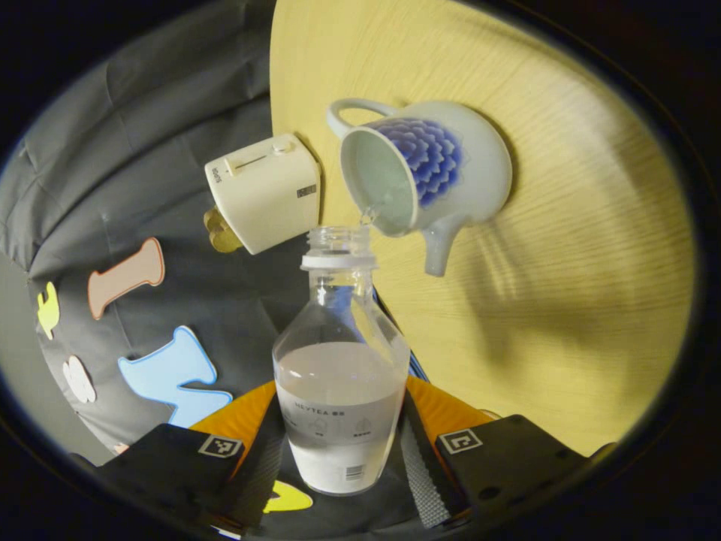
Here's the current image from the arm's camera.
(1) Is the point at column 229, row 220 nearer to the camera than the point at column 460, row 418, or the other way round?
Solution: point at column 460, row 418
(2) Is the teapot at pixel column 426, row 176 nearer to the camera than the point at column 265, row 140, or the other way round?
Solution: teapot at pixel column 426, row 176
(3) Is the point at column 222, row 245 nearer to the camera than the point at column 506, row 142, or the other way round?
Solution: point at column 506, row 142
